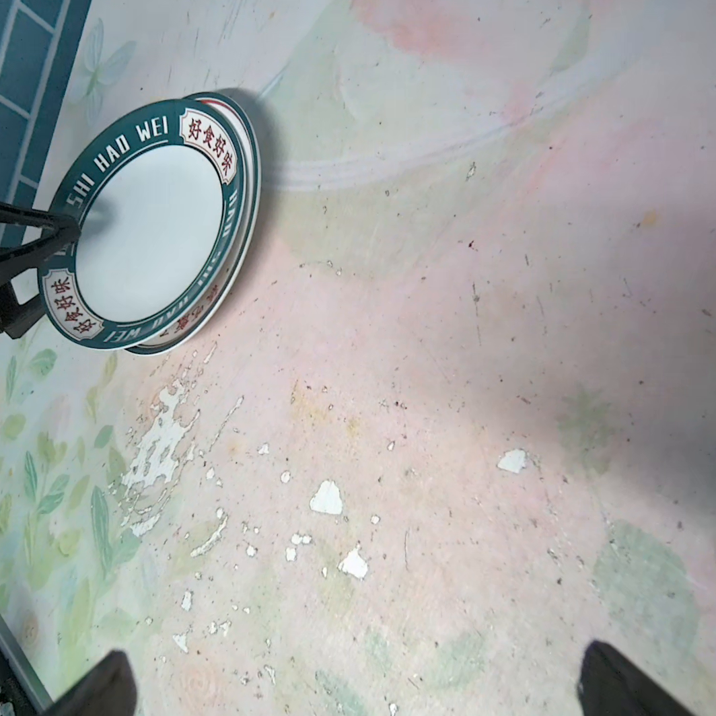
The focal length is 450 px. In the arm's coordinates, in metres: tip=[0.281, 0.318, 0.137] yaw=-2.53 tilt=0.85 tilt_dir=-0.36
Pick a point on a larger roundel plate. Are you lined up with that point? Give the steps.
Larger roundel plate: pixel (150, 188)
Spot straight below the gripper: (501, 588)
Offset right in the image ≈ -0.243 m
Offset up in the image ≈ 0.262 m
Image right, in the arm's axes = (cos(yaw), sin(yaw)) = (cos(-2.53), sin(-2.53)) = (-0.819, -0.574)
Image up, in the arm's axes = (-sin(yaw), cos(yaw)) = (0.574, -0.819)
Move = offset right × image right + offset up × image up = -0.243 × (-0.819, -0.574) + 0.262 × (0.574, -0.819) = (0.349, -0.075) m
Target = tip + move = (0.281, 0.318) + (0.349, -0.075) = (0.630, 0.243) m
Length of the move = √(0.349² + (-0.075)²) = 0.357 m
Lined up (within 0.02 m)? 0.357 ≥ 0.02, so no
